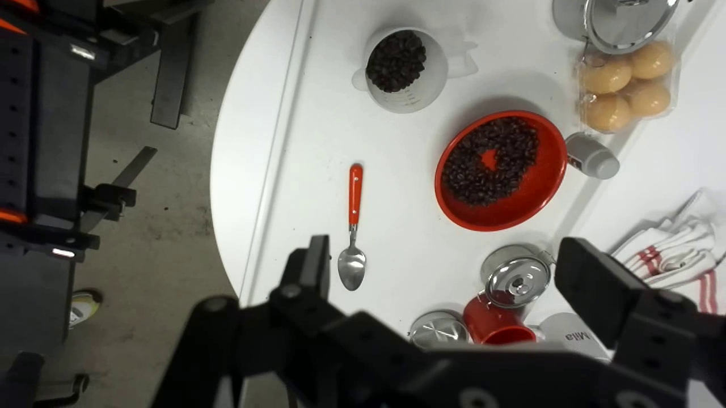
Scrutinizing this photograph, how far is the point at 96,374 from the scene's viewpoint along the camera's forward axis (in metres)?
1.847

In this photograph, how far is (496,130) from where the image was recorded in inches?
19.90

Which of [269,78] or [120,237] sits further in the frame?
[120,237]

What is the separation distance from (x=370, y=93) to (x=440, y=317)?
38.2cm

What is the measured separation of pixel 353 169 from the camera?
0.526 metres

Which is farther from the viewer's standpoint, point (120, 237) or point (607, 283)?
point (120, 237)

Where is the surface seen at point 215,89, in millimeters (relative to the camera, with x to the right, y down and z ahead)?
(-471, -365, 1326)

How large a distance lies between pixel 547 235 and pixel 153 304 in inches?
63.53

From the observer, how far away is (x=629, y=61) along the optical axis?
467 millimetres

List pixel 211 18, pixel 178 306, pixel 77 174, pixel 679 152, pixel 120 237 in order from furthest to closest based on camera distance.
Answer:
1. pixel 178 306
2. pixel 120 237
3. pixel 211 18
4. pixel 679 152
5. pixel 77 174

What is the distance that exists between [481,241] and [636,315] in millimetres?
530

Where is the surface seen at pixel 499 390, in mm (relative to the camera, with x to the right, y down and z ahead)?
(26, 35, 79)

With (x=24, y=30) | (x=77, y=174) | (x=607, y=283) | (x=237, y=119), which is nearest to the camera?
(x=607, y=283)

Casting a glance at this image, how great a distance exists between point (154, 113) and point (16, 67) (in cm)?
98.1

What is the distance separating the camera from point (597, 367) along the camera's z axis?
0.293ft

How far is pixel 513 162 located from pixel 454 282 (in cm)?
21.8

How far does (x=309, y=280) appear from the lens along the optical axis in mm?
123

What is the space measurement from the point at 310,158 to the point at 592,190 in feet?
1.336

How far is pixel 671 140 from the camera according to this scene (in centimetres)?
58.0

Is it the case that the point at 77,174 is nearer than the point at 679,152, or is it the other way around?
the point at 77,174

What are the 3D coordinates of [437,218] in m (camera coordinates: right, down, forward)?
(0.106, 0.020, 0.588)

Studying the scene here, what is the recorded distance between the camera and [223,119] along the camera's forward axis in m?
0.477

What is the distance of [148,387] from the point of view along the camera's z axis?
1.943 meters
